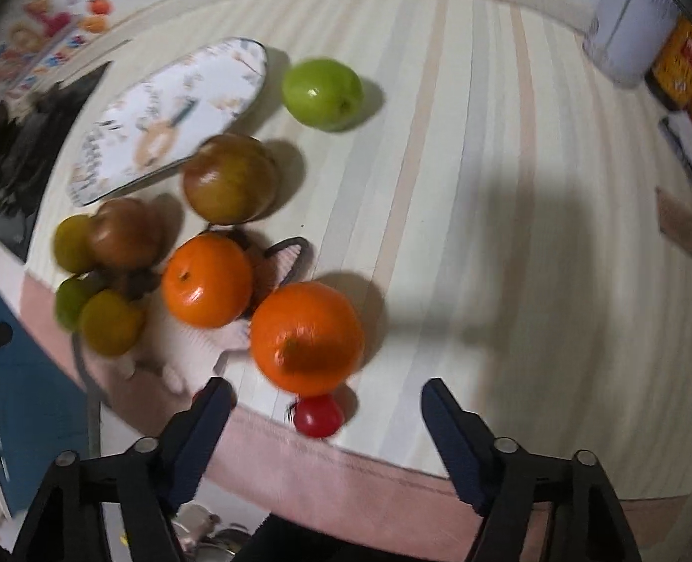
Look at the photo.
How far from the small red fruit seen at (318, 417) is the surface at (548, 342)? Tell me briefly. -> 158 mm or so.
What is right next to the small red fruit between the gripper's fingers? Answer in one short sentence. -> A large orange fruit is right next to it.
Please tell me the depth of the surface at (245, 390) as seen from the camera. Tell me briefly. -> 202 mm, roughly.
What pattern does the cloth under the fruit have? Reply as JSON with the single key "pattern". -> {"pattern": "striped"}
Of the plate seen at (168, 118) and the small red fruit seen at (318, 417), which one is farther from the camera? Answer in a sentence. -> The plate is the farther one.
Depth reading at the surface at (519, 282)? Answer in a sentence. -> It's roughly 181 mm from the lens.
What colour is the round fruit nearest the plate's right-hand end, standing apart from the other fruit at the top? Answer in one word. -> Green
